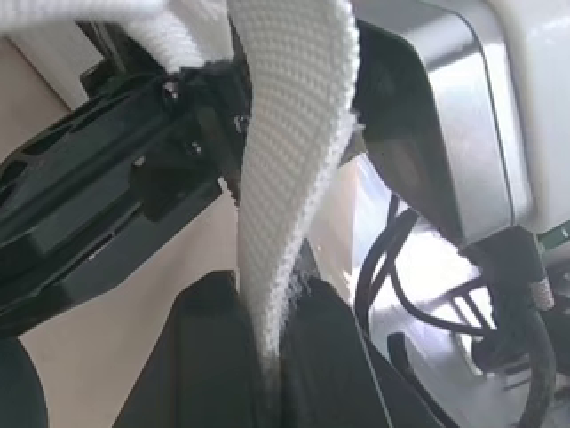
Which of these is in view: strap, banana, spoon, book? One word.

Strap

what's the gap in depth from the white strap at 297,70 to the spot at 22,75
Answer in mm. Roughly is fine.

153mm

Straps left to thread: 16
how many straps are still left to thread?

There are 16 straps left to thread.

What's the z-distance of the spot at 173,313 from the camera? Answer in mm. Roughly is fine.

75mm

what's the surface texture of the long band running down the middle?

Woven, with a frayed edge

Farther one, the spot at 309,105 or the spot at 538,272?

the spot at 538,272

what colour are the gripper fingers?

Black

